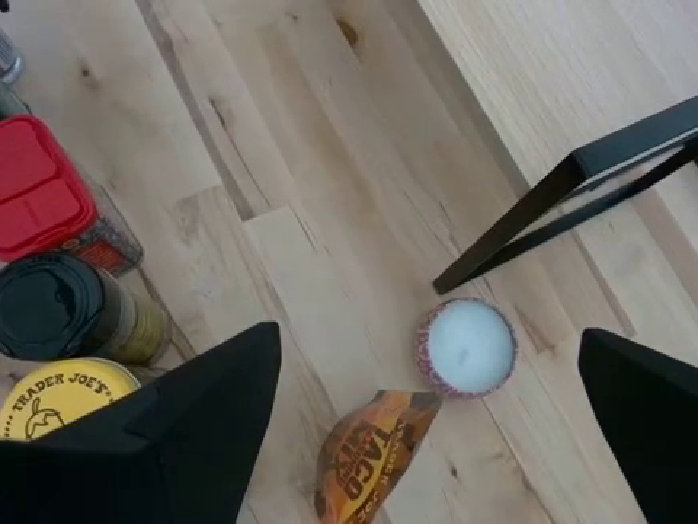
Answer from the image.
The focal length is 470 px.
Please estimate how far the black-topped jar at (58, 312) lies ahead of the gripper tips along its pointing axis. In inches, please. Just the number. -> 2.7
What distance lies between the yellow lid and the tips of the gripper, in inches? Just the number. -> 5.8
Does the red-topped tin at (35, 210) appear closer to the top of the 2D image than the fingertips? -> yes
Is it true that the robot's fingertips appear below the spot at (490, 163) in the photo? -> yes
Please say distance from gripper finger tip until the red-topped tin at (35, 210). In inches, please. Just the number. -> 8.1
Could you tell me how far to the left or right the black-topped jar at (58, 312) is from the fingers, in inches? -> left by 5.5
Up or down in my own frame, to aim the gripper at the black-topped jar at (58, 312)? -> down
